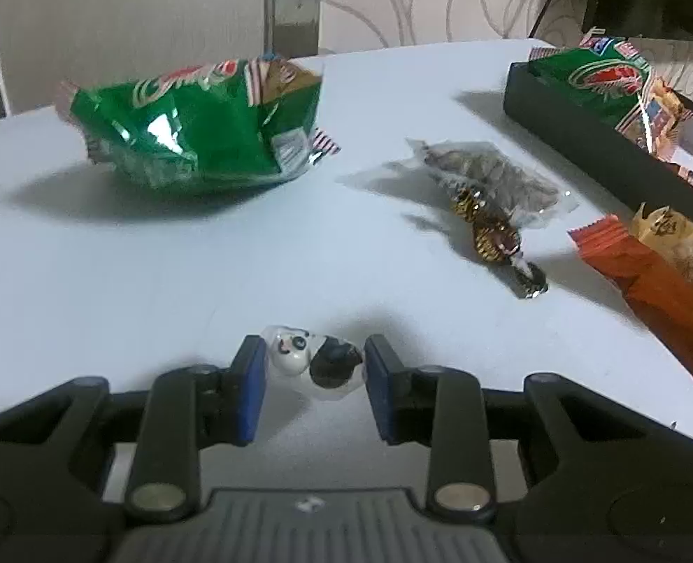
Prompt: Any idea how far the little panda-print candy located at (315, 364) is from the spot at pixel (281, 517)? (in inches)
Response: 3.4 in

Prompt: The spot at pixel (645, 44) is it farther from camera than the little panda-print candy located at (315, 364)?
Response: Yes

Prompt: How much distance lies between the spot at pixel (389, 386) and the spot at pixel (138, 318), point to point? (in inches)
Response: 5.6 in

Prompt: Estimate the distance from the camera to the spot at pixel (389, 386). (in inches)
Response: 4.3 in

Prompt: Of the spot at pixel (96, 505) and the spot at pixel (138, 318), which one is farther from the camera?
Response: The spot at pixel (138, 318)

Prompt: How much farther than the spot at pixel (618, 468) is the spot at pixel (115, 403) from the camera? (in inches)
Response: 1.0 in

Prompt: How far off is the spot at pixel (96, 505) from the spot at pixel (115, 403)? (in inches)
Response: 1.4 in

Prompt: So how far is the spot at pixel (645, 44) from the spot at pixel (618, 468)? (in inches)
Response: 44.3 in

